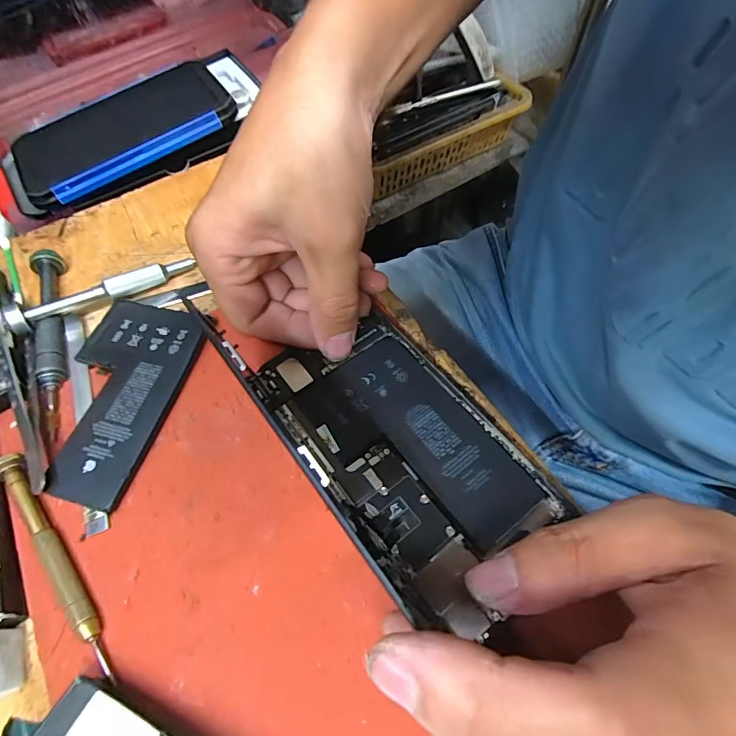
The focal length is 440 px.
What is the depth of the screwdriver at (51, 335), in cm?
23.8
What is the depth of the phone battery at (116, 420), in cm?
22.0
